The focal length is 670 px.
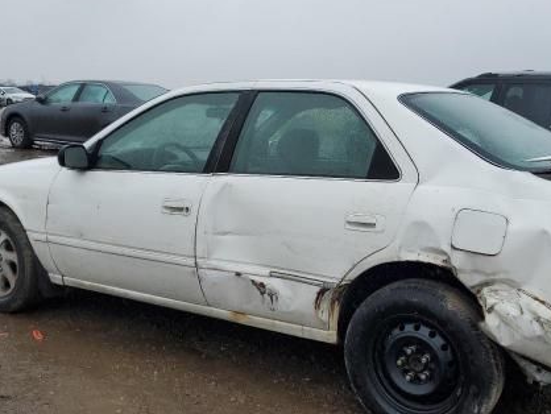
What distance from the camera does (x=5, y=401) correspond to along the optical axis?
3.36m

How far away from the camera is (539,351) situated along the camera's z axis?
101 inches

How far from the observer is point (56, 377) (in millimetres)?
3636

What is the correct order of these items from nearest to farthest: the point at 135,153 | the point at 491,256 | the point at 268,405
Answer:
the point at 491,256 < the point at 268,405 < the point at 135,153

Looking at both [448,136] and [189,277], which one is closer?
[448,136]

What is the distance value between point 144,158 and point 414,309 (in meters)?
1.89

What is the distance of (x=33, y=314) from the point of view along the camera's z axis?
4.58 meters

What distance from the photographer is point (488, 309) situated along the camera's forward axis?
2648mm

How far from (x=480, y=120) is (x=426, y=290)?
1.04 metres

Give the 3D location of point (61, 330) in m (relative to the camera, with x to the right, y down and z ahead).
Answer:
(-1.33, 0.77, 4.32)

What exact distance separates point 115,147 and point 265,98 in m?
1.04

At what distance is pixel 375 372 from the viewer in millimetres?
3049

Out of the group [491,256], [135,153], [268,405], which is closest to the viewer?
[491,256]

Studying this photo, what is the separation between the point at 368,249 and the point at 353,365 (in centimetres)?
56

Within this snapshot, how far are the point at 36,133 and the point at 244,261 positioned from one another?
1273cm

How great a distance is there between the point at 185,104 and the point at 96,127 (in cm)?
980

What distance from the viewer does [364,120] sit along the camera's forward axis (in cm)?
323

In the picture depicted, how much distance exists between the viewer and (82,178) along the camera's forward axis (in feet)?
13.6

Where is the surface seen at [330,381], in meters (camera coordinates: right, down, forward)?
(0.30, 0.94, 3.60)

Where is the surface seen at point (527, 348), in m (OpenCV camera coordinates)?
(1.00, 0.56, 2.58)

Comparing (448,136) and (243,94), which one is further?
(243,94)

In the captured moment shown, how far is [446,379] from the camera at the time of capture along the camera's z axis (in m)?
2.86
